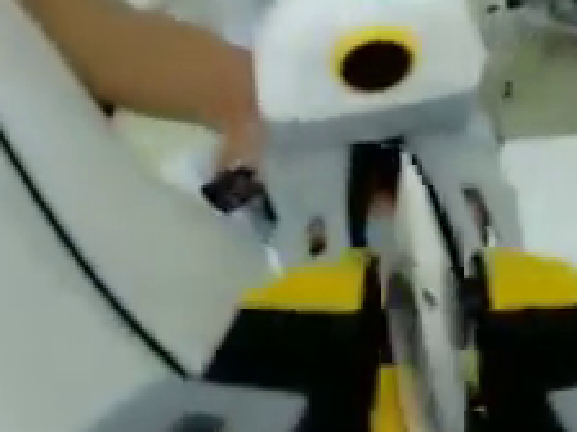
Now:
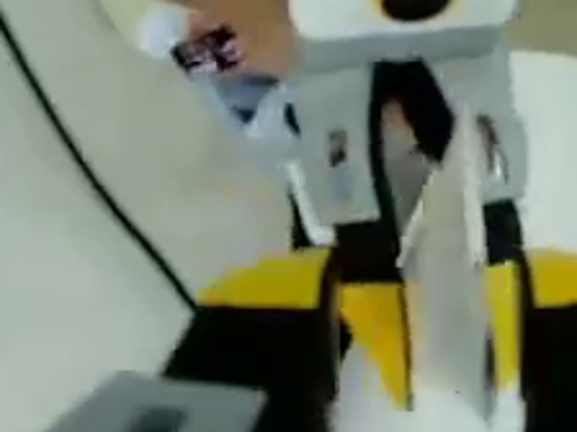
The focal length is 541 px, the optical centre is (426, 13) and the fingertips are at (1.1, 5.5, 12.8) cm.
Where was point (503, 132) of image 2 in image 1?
[492, 202]
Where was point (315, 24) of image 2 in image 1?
[281, 106]
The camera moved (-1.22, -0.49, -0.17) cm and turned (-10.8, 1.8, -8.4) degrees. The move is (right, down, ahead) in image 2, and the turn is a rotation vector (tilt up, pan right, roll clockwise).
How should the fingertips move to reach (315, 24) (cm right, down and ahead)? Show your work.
Same point in image 1: (281, 106)
Lens distortion: too large to triangulate
Depth by eye ≈ 18.9 cm
Right of the camera = (x - centre x) · depth / focal length = (315 - 426) · 18.9 / 541 = -3.9 cm
Down from the camera = (y - centre y) · depth / focal length = (24 - 13) · 18.9 / 541 = 0.4 cm
From the fingertips = (right, down, depth) - fingertips = (-3.9, 0.4, 18.9) - (1.1, 5.5, 12.8) = (-5.0, -5.1, 6.1) cm
Between the fingers? no
